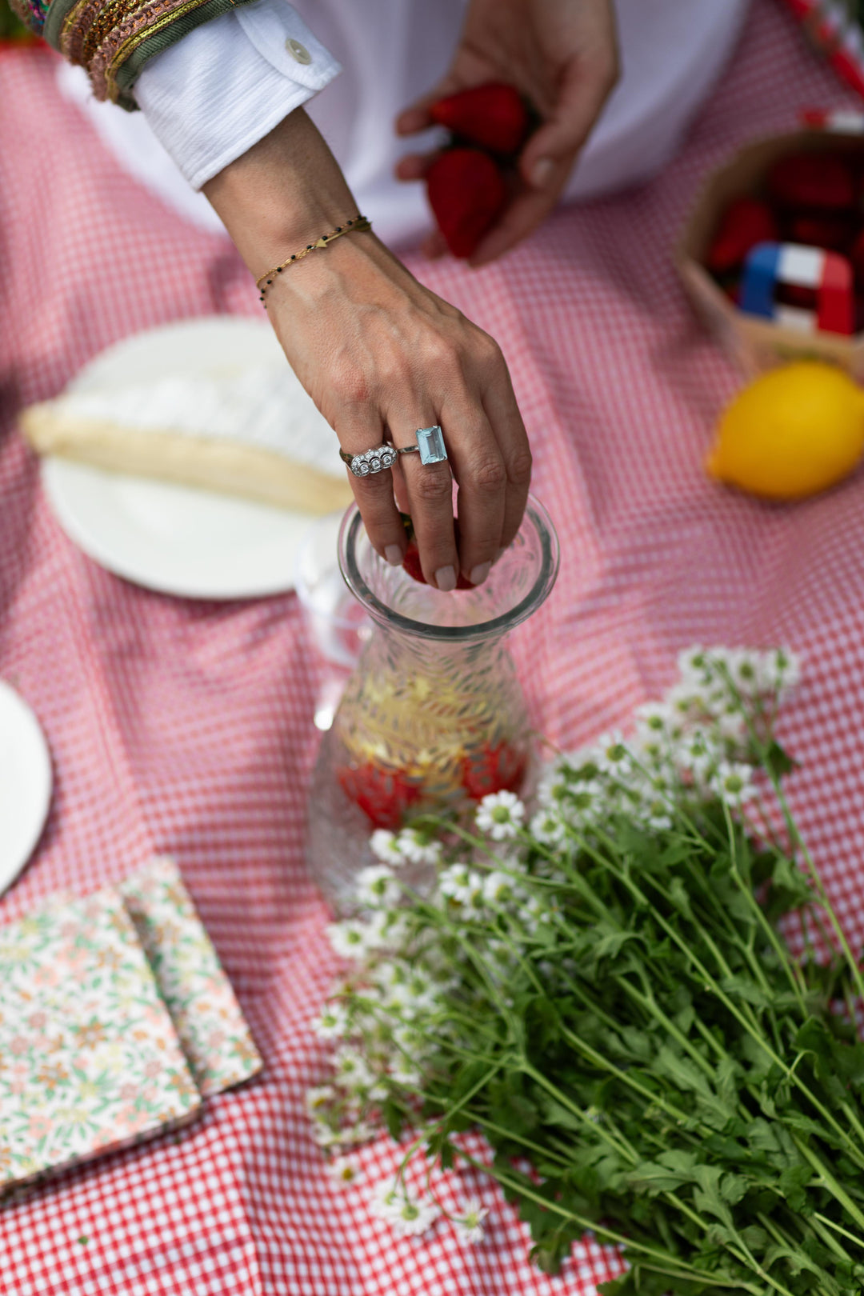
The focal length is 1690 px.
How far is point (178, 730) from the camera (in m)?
0.967
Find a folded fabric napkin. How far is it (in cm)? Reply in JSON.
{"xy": [190, 978], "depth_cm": 85.4}
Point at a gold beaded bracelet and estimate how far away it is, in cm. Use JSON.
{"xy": [310, 248], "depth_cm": 69.5}
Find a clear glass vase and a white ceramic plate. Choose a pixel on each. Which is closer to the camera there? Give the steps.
Clear glass vase: at (424, 698), depth ≈ 77.1 cm
White ceramic plate: at (165, 510), depth ≈ 102.4 cm
Compare the depths: 77.1 < 102.4
Answer: clear glass vase
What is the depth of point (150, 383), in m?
1.059
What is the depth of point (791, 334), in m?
1.051
